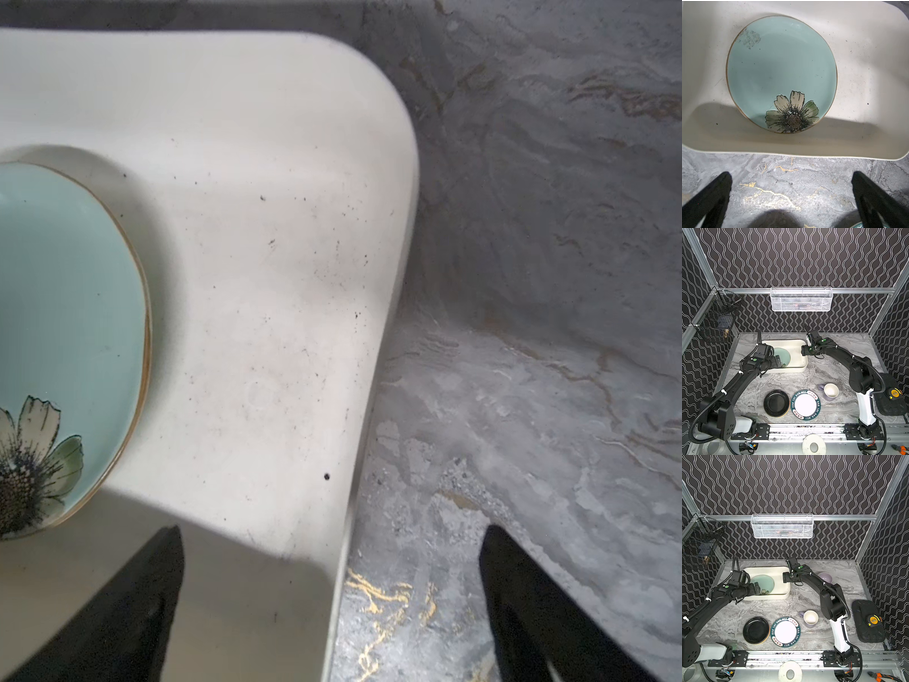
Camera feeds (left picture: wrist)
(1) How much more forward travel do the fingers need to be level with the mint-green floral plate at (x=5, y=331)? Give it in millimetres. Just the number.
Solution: 141
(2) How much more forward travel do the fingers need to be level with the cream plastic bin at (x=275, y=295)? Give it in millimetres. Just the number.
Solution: 131
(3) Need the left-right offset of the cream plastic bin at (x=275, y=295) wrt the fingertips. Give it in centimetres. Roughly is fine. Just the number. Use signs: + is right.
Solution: -3
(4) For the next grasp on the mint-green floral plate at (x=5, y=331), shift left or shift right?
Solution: left
